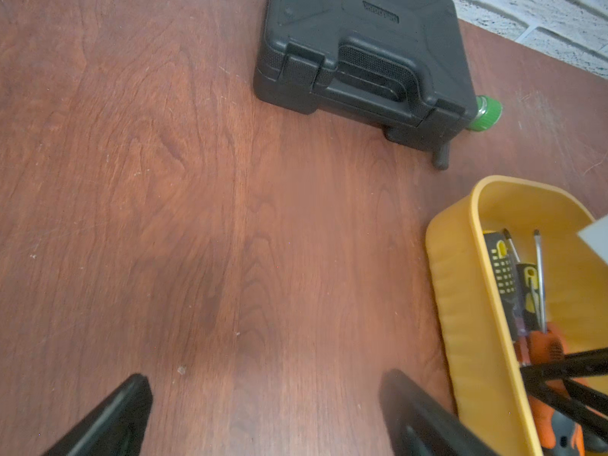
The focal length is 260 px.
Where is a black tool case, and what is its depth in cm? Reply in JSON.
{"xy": [363, 59], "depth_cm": 25.3}
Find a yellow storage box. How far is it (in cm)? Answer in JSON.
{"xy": [483, 372], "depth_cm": 19.4}
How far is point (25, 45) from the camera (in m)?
0.23
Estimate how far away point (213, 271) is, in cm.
20.8
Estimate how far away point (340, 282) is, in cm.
23.3
